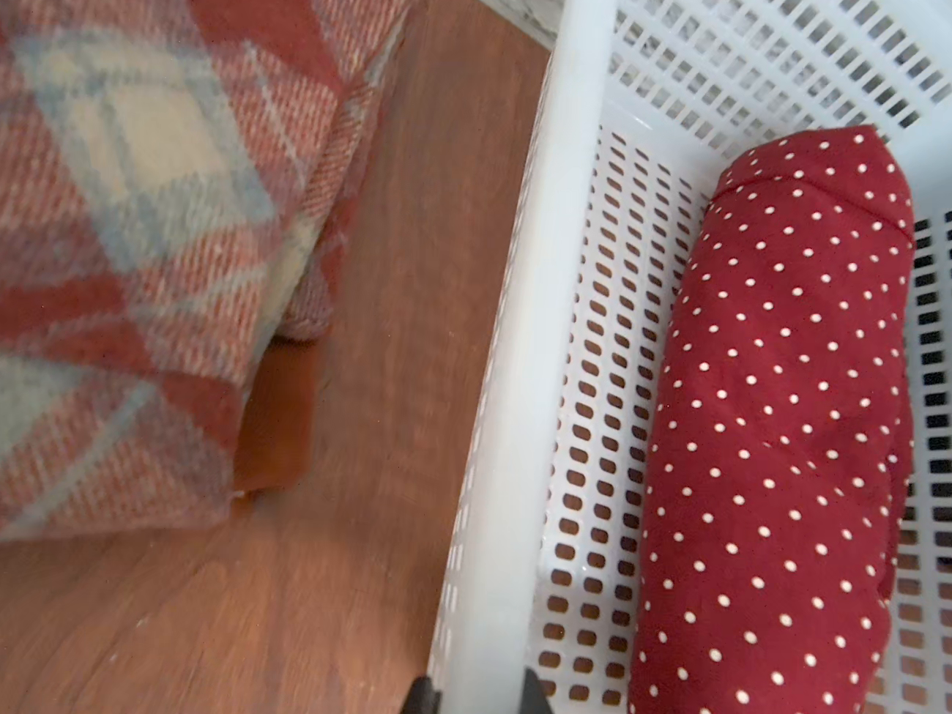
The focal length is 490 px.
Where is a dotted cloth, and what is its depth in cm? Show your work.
Pixel: (782, 421)
Opposite edges: (653, 436), (910, 470)
Size in the image = √((910 - 653)² + (470 - 436)²) = 259 px
Real size ≈ 11.2 cm
Depth = focal length · real size / size in the image = 490 · 11.2 / 259 = 21.2 cm
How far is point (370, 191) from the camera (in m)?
0.198
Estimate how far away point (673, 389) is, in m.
0.211
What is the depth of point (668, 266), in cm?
25.6
